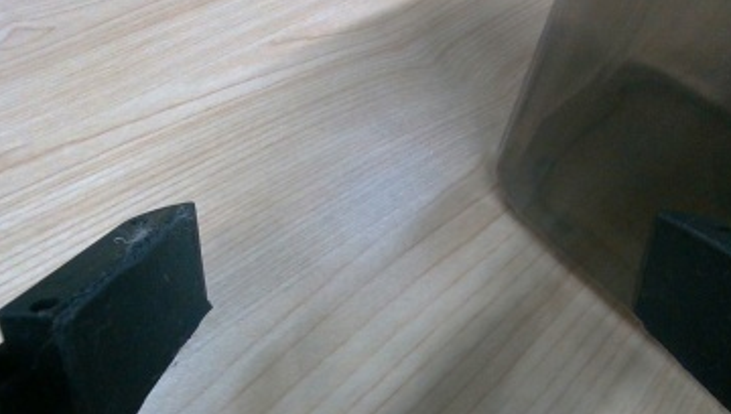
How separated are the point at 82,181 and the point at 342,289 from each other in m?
0.09

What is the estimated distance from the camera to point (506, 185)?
0.16 m

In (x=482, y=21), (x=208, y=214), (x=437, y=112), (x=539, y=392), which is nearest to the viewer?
(x=539, y=392)

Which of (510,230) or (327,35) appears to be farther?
(327,35)

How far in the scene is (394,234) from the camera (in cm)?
14.6

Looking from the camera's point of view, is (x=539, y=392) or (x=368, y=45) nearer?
(x=539, y=392)

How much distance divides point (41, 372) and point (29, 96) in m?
0.15

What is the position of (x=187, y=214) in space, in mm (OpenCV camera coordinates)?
(-33, 1, 83)

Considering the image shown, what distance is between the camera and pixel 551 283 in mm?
141

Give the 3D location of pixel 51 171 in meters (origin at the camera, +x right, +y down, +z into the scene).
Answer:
(-0.103, -0.012, 0.147)

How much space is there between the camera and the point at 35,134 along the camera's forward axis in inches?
6.06

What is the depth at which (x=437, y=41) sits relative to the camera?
20.0 cm

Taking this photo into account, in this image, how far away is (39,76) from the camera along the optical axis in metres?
0.17

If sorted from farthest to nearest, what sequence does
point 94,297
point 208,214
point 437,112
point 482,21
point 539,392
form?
point 482,21, point 437,112, point 208,214, point 539,392, point 94,297

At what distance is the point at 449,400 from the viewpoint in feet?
0.39

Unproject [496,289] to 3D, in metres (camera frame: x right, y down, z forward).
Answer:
(0.042, 0.026, 0.139)

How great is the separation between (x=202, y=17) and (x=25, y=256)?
0.12 m

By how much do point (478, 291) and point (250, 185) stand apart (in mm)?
83

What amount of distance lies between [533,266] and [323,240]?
6.9 centimetres

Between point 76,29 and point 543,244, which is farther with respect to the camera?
point 76,29

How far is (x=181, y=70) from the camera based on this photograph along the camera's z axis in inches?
6.94

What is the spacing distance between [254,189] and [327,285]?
42mm

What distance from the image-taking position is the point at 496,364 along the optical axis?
0.13 meters
